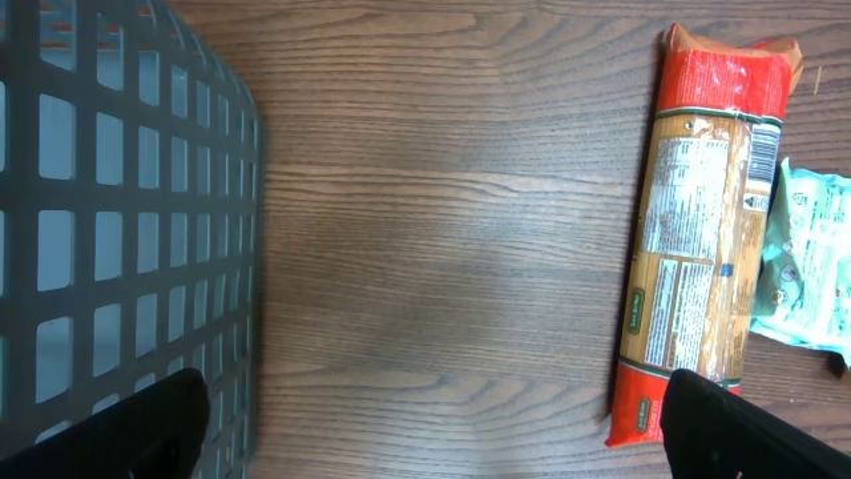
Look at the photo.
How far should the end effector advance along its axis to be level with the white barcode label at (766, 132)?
That'd be 22.0 centimetres.
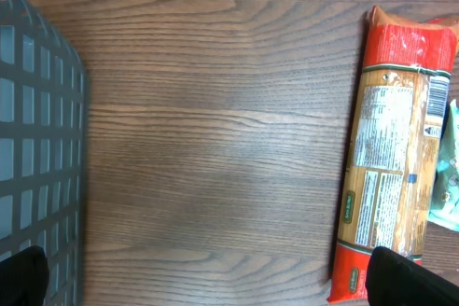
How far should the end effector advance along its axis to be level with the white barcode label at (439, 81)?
That'd be 22.1 centimetres.
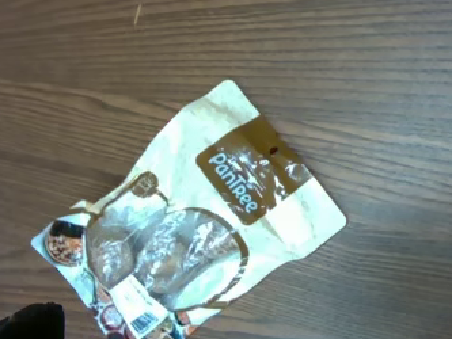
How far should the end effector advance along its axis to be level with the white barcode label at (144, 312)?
That'd be 21.2 centimetres.
